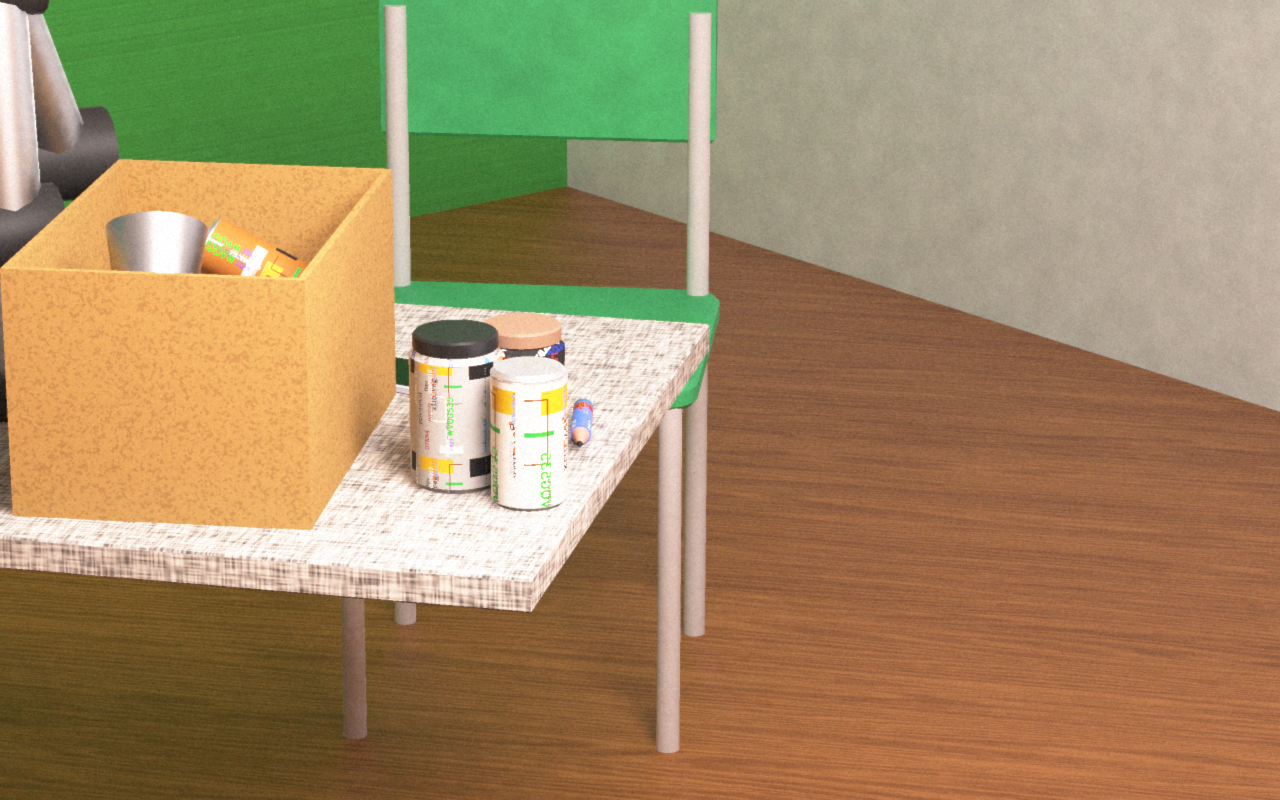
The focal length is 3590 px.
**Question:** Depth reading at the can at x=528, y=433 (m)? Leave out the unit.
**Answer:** 3.06

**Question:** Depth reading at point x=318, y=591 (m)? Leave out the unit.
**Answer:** 2.97

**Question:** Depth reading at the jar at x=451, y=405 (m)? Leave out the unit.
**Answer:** 3.10

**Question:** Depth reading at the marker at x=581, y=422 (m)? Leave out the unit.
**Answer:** 3.26

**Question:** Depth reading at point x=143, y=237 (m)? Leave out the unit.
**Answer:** 3.07

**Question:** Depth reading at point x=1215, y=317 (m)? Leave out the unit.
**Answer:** 5.63

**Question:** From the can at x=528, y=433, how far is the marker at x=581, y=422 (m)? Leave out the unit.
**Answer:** 0.20

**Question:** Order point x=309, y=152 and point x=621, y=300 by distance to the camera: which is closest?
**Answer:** point x=621, y=300

